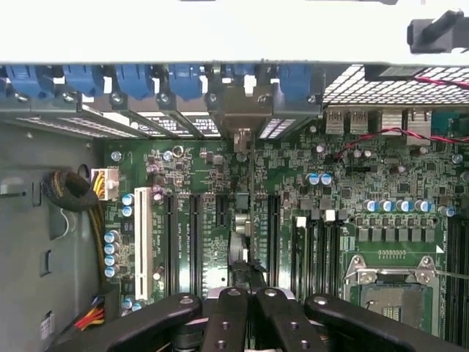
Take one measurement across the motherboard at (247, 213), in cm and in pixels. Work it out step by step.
Real size ≈ 27.5 cm
Edge pixels: (106, 204), (450, 228)
Size in pixels = √((450 − 106)² + (228 − 204)²) = 345 px
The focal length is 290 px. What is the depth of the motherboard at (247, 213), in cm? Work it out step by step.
Depth = focal length × real size ÷ size in pixels = 290 × 27.5 ÷ 345 = 23.1 cm
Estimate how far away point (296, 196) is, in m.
0.229
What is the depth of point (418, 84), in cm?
14.5
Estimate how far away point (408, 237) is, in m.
0.227
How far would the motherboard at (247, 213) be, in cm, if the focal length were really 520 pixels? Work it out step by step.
Depth = focal length × real size ÷ size in pixels = 520 × 27.5 ÷ 345 = 41.4 cm
